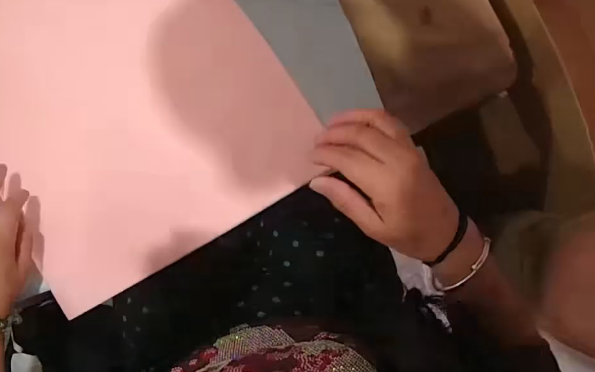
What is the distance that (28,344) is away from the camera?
553 mm

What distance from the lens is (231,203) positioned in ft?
1.28

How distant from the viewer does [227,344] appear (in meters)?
0.35

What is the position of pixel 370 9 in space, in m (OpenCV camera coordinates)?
(0.092, -0.196, 0.417)

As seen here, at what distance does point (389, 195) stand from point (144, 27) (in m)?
0.31

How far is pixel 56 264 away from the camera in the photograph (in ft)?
1.19

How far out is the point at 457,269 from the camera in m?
0.31

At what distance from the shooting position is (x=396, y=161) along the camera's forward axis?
288 millimetres

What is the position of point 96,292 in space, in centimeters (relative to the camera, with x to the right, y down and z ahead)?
(-20.7, 11.5, 36.8)

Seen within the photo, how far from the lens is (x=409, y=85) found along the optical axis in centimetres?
41.1

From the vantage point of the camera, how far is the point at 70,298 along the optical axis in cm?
36.3

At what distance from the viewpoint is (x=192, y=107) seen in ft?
1.27

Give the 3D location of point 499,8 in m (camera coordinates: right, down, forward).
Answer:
(0.310, -0.245, 0.483)
